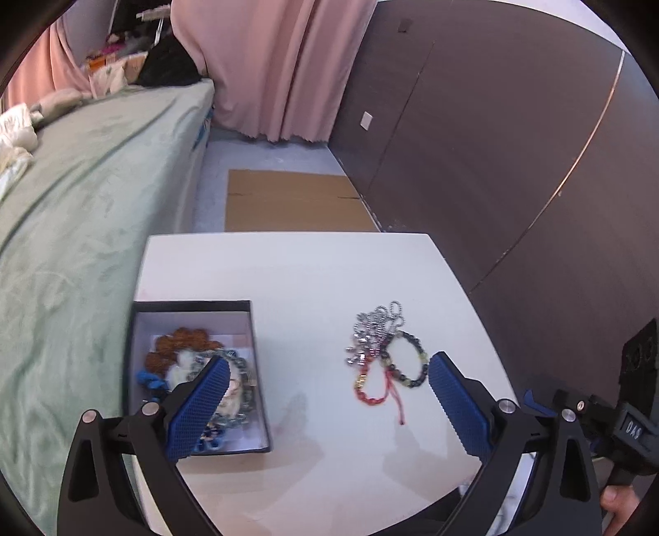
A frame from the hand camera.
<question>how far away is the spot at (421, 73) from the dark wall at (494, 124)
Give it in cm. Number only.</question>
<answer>45.6</answer>
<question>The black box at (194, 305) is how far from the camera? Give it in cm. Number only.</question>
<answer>18.0</answer>
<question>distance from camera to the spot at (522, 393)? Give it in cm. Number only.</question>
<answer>51.0</answer>
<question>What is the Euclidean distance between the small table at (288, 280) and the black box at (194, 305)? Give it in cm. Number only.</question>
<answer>12.7</answer>
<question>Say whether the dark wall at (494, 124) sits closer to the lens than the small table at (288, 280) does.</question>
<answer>No.</answer>
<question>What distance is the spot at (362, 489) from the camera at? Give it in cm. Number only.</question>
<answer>16.7</answer>
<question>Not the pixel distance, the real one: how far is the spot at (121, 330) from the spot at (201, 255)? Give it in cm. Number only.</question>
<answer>13.1</answer>
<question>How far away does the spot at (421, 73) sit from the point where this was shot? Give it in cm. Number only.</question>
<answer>72.6</answer>
